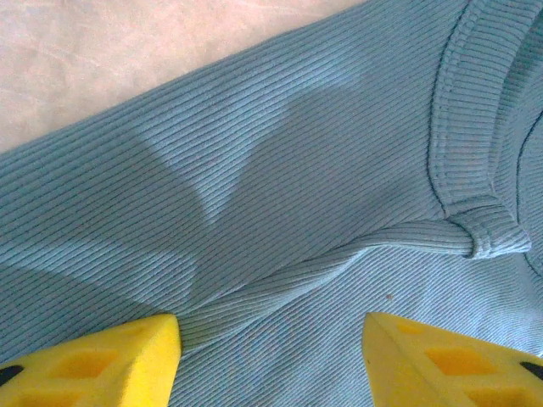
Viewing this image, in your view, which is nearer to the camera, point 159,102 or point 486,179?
point 159,102

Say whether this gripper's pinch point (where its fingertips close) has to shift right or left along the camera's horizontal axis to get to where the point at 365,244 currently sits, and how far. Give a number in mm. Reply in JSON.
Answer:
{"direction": "right", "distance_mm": 32}

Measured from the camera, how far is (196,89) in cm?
8.6

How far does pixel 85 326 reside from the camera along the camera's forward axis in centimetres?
8.5

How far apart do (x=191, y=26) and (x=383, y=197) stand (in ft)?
0.257

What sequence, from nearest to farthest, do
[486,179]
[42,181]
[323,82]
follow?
1. [42,181]
2. [323,82]
3. [486,179]

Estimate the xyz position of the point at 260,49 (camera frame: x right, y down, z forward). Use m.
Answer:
(-0.002, -0.042, 0.090)

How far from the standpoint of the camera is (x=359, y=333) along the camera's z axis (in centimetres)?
11.9

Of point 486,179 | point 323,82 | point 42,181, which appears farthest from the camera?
point 486,179

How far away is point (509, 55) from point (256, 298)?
127 mm

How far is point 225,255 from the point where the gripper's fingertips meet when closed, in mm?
24

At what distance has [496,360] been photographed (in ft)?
0.210

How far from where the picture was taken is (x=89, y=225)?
0.082m

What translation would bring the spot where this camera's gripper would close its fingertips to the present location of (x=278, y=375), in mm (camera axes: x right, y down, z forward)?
(3, 20, 15)

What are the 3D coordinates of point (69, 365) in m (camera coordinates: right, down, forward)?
(-0.041, 0.033, 0.068)

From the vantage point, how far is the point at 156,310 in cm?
9.1

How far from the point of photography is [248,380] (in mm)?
104

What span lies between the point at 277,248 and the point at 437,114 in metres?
0.074

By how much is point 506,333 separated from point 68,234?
0.186 meters

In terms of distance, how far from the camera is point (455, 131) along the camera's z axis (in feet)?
0.391

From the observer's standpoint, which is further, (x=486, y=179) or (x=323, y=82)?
(x=486, y=179)

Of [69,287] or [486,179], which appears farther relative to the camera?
[486,179]

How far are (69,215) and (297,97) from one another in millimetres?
68

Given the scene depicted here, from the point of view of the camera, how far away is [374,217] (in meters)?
0.113

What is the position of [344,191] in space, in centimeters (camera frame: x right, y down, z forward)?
(2.5, -0.4, 10.8)

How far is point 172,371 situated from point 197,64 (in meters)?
0.082

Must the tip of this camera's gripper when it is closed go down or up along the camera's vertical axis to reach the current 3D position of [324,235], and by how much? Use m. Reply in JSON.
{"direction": "up", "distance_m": 0.025}
